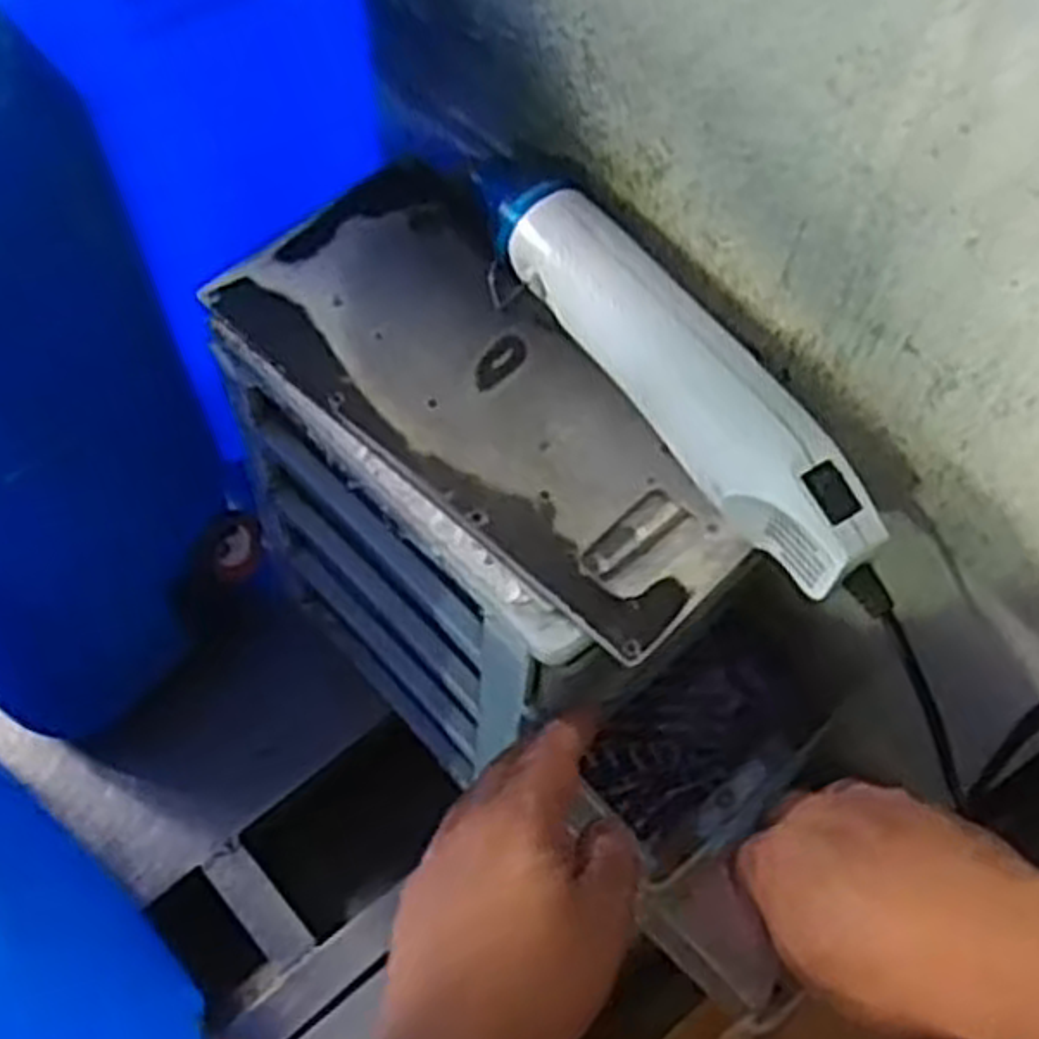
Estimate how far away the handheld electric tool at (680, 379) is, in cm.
46.1
